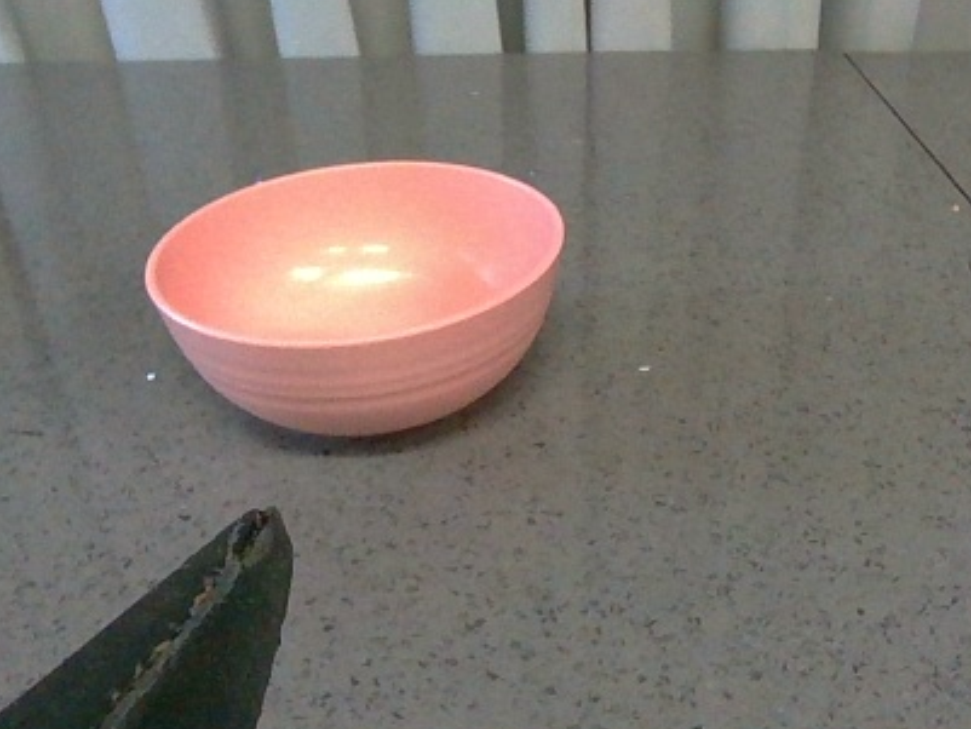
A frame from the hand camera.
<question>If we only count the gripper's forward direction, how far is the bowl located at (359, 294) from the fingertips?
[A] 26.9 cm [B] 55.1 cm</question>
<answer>A</answer>
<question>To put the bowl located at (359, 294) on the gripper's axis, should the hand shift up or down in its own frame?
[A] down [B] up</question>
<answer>A</answer>
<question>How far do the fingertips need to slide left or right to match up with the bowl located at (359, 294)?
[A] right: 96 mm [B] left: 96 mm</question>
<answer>B</answer>
